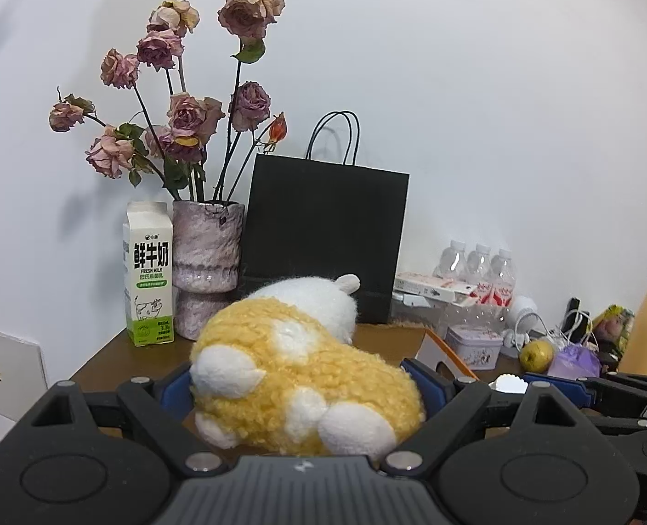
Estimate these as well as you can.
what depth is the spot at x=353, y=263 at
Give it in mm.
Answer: about 558 mm
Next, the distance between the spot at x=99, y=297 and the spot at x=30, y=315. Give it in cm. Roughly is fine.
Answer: about 26 cm
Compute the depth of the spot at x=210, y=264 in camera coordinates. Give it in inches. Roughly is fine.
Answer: about 21 in
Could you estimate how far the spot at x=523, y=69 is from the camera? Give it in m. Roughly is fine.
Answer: about 0.62 m
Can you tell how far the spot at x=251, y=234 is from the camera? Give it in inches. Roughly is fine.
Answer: about 21 in
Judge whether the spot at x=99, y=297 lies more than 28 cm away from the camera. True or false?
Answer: true
